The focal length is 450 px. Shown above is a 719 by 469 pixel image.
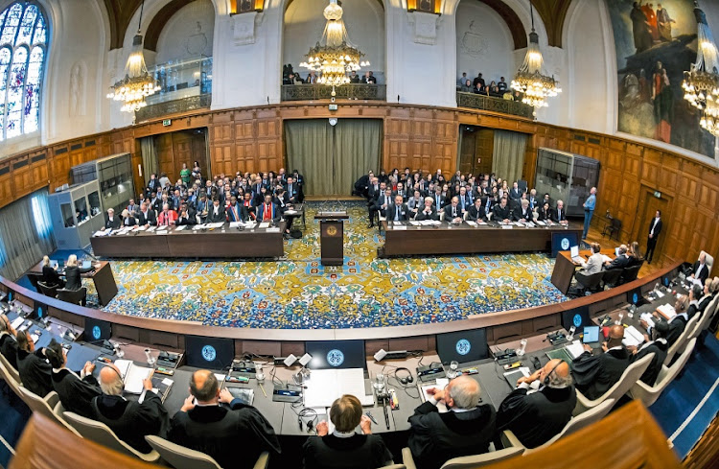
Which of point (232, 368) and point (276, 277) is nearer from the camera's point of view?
point (232, 368)

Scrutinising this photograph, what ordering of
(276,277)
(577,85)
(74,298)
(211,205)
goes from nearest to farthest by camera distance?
(74,298) < (276,277) < (211,205) < (577,85)

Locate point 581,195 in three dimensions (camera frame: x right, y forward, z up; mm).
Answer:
(7008, 14156, 1241)

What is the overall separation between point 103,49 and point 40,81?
3127 mm

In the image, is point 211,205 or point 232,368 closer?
point 232,368

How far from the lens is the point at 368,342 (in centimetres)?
477

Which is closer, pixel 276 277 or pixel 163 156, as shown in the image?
pixel 276 277

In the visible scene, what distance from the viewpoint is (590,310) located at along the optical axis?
5824 millimetres

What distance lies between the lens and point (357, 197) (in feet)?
53.0

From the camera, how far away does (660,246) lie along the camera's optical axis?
1101 cm

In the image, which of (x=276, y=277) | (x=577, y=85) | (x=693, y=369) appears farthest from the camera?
(x=577, y=85)

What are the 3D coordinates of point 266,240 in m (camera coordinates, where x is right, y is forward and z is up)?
(-2.10, 10.09, -0.13)

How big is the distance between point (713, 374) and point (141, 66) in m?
11.6

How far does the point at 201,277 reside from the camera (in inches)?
372

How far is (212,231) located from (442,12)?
10.5 metres

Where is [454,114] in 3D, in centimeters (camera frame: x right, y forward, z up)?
(328, 1540, 412)

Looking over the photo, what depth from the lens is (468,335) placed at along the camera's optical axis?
4.88 meters

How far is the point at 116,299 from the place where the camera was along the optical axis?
28.1ft

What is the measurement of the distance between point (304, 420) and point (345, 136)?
1302 cm

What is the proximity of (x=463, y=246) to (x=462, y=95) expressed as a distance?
23.9ft

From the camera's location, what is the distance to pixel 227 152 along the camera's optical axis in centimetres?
1565

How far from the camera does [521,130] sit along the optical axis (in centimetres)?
1594

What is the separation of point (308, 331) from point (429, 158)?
471 inches
